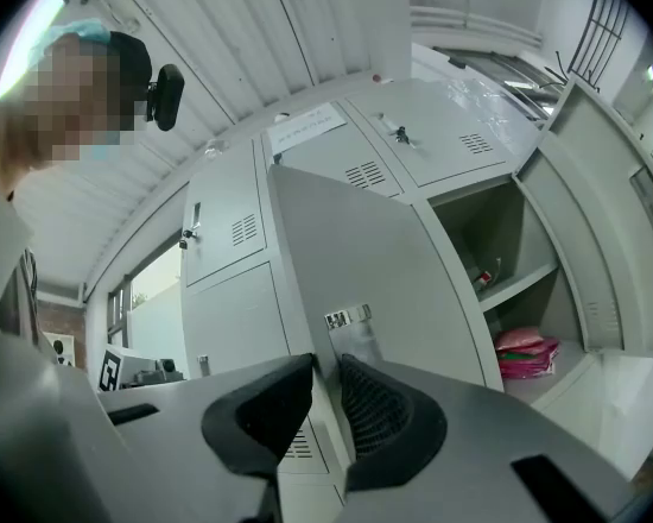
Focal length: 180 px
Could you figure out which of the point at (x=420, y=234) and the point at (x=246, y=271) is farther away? the point at (x=246, y=271)
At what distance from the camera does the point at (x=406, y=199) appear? 0.310 m
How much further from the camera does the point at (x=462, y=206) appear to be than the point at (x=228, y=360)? 0.048 m
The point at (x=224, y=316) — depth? 0.338 m
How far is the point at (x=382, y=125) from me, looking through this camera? 0.384 m
